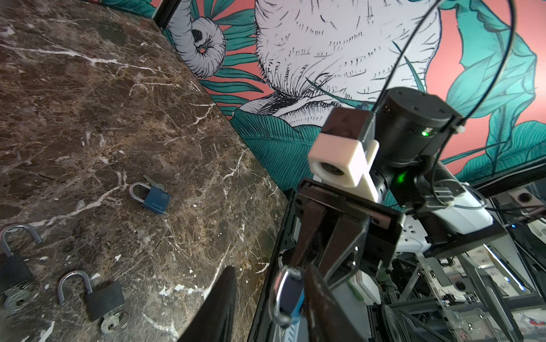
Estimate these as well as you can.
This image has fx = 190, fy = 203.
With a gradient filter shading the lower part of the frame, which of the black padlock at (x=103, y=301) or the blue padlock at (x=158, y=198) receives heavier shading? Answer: the black padlock
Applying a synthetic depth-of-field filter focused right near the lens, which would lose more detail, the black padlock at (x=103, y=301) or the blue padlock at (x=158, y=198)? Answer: the blue padlock
